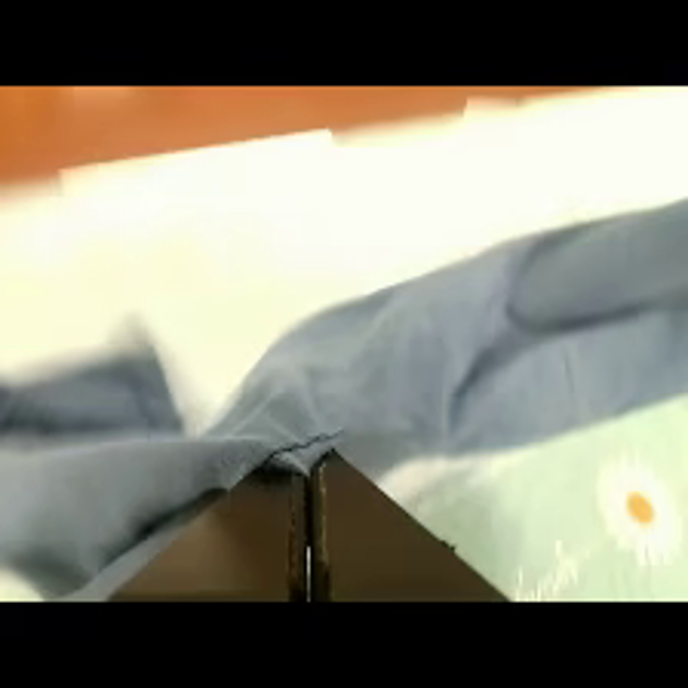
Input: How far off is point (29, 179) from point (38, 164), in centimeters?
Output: 2.2 centimeters
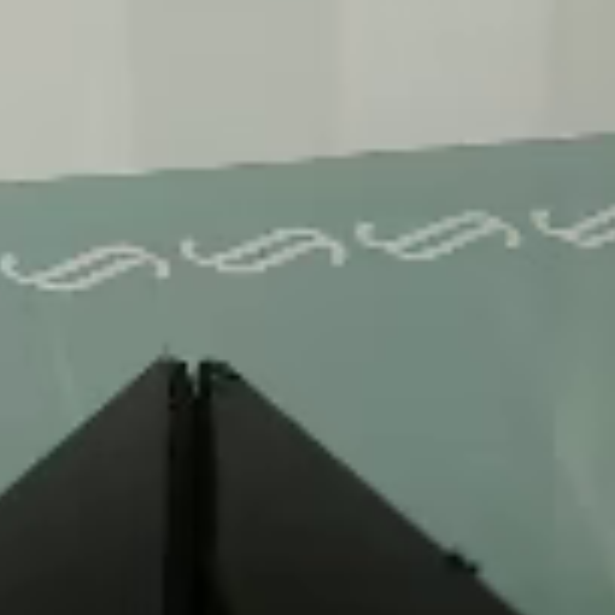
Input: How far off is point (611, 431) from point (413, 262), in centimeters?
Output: 5.8 centimeters
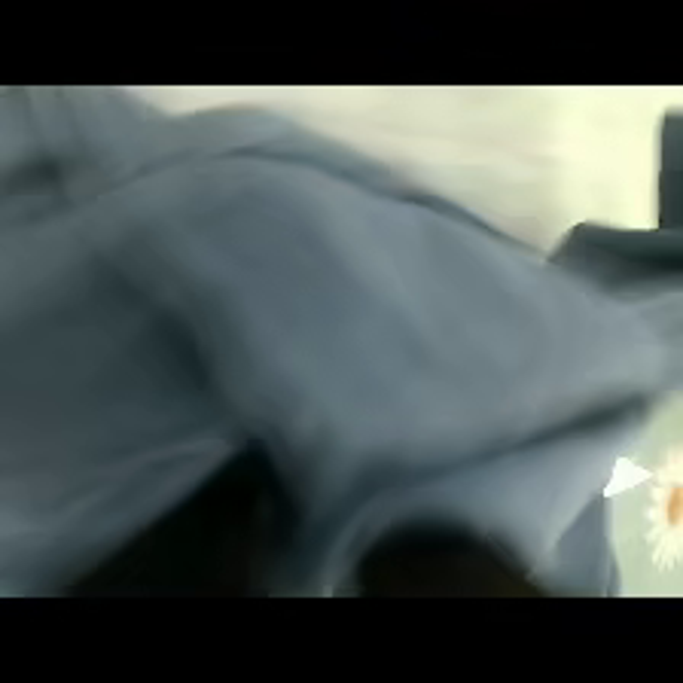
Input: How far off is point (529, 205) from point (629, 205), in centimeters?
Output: 13.0 centimeters
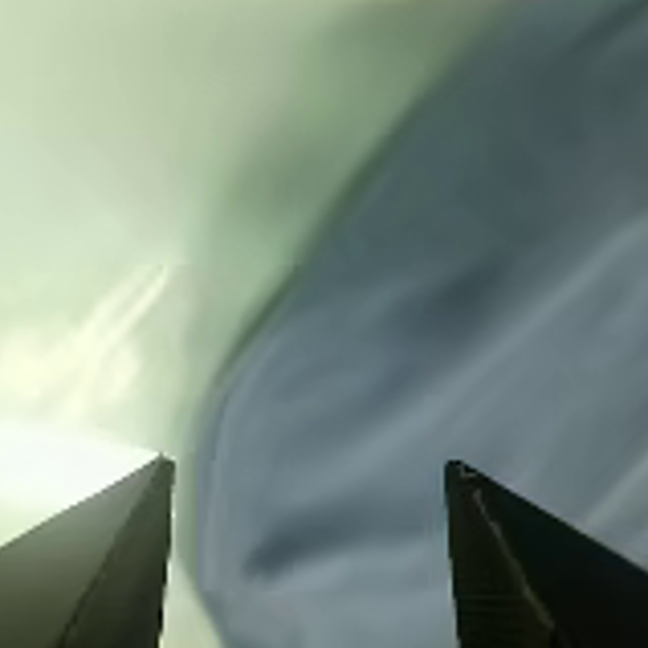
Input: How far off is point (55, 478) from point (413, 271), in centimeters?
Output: 10.4 centimeters
